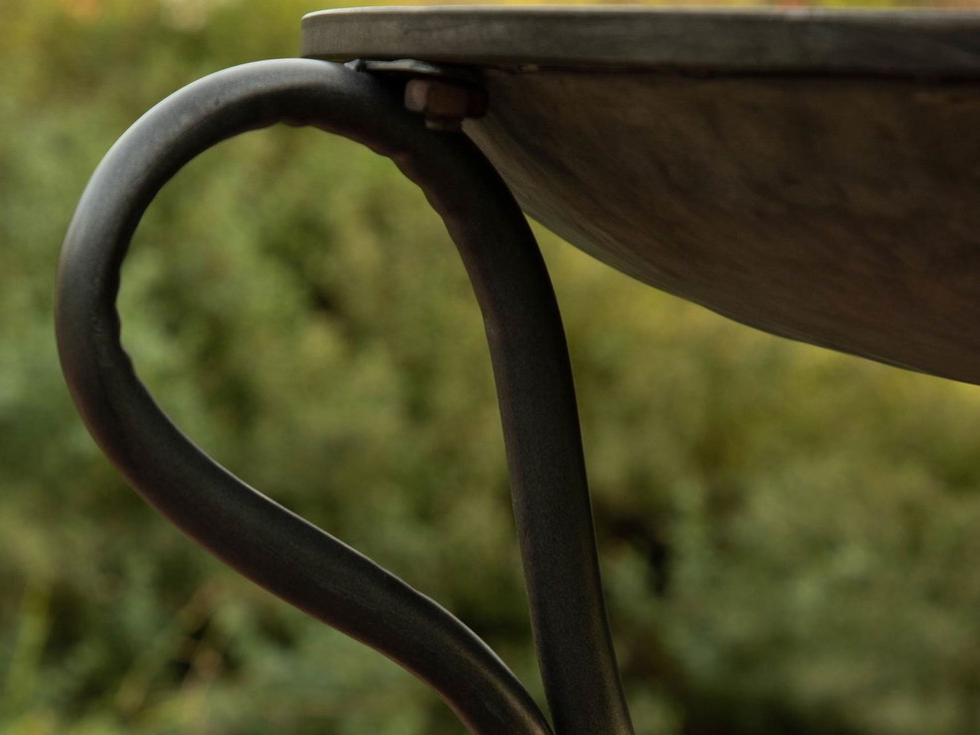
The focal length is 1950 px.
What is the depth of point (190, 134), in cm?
45.3
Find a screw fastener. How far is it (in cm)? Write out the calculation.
Position in the image: (446, 102)
Edges: (406, 96), (488, 108)
Span in pixels = √((488 − 406)² + (108 − 96)²) = 83 px
Actual span ≈ 1.9 cm
Distance from the camera = focal length × actual span / span in pixels = 1950 × 1.9 / 83 = 44.6 cm
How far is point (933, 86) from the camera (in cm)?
36.8
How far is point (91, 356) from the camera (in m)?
0.448
